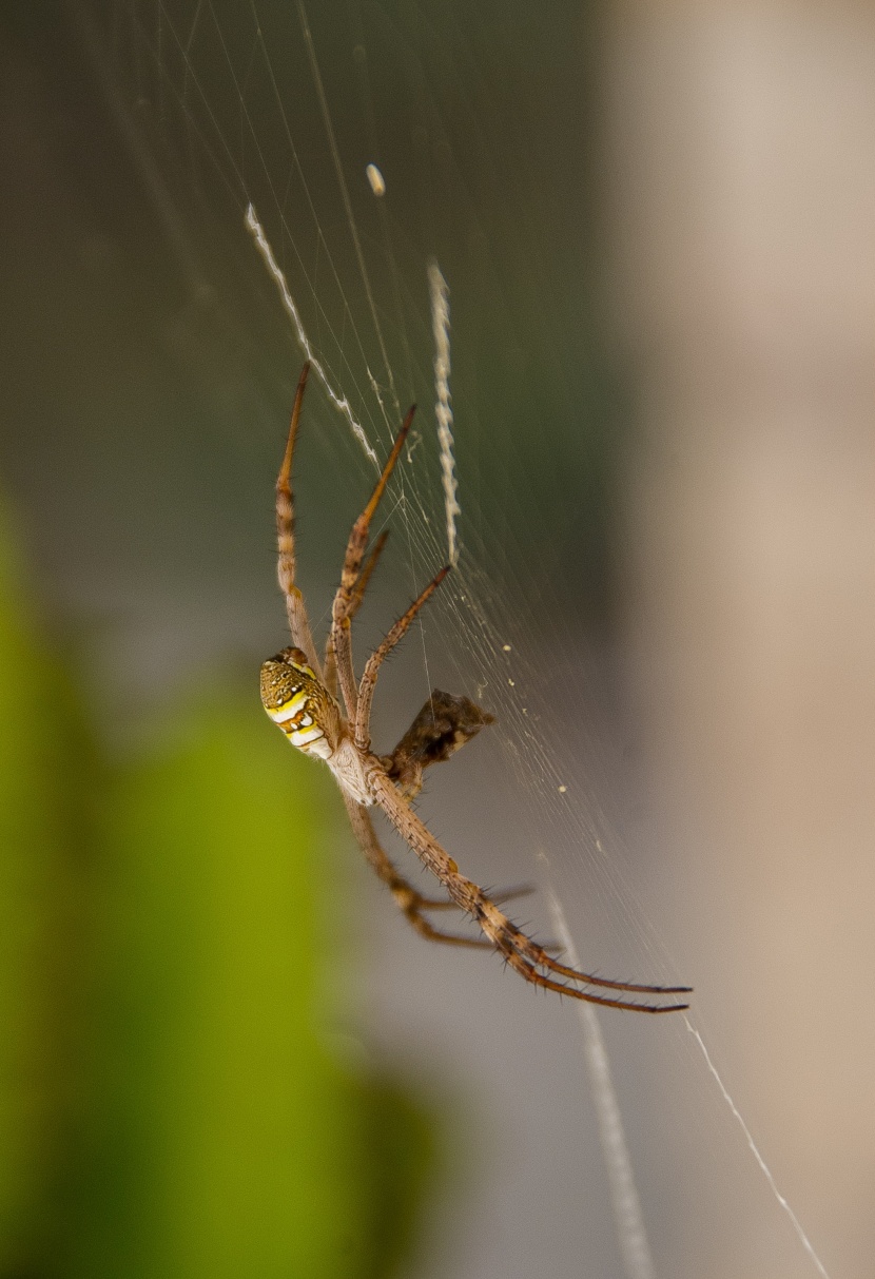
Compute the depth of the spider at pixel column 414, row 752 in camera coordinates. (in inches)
4.1

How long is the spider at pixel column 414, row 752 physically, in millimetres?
50

